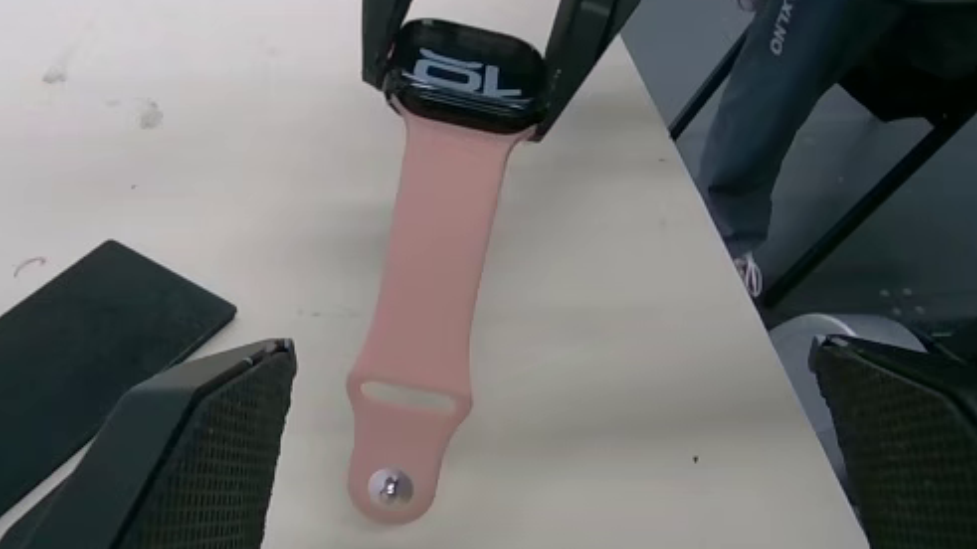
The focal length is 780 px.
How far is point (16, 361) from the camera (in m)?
0.23
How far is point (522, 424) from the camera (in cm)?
22.3
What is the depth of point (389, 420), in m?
0.18
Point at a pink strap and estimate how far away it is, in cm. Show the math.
Location: (414, 349)
Edge pixels: (387, 523), (464, 130)
Size in pixels = √((464 - 387)² + (523 - 130)²) = 400 px
Physical size ≈ 9.4 cm
Depth = focal length · physical size / size in pixels = 780 · 9.4 / 400 = 18.3 cm
